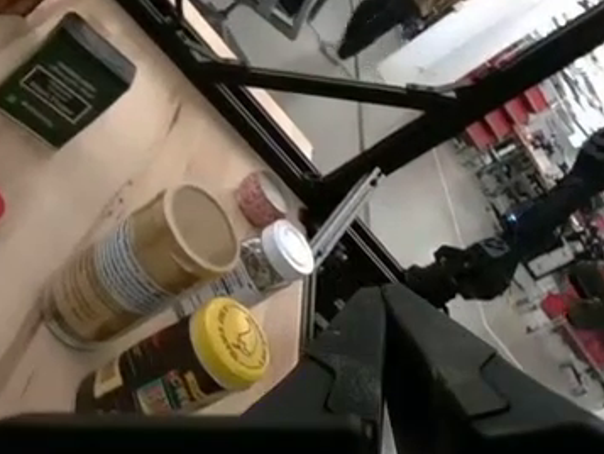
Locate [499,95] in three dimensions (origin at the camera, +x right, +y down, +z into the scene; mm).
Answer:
(231, -153, 627)

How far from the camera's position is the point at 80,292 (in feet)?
1.036

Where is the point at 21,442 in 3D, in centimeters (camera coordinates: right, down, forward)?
(-1.8, 1.4, 3.6)

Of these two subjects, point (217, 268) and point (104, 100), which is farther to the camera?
point (104, 100)

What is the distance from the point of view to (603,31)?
0.573 meters

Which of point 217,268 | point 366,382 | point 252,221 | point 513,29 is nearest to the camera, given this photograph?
point 366,382

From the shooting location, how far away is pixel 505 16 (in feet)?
11.679

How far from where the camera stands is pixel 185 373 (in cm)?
28.4

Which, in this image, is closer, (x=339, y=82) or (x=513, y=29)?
(x=339, y=82)

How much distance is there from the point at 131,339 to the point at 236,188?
261 mm

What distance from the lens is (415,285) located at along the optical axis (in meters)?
0.845

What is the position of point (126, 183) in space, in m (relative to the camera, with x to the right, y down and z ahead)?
(-0.145, -0.036, 0.458)

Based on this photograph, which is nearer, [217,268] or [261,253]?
[217,268]

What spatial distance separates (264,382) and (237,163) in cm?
27.0

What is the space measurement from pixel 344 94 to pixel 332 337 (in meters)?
0.594

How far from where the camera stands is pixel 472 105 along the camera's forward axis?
0.638m

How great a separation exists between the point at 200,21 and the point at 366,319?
706 mm

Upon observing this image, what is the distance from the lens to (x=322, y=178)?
0.724 metres

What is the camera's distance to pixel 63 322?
0.326 meters

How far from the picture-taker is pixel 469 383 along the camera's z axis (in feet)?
0.214

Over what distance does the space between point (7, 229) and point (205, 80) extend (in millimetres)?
363

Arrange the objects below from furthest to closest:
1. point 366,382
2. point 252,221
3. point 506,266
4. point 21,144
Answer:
1. point 506,266
2. point 252,221
3. point 21,144
4. point 366,382
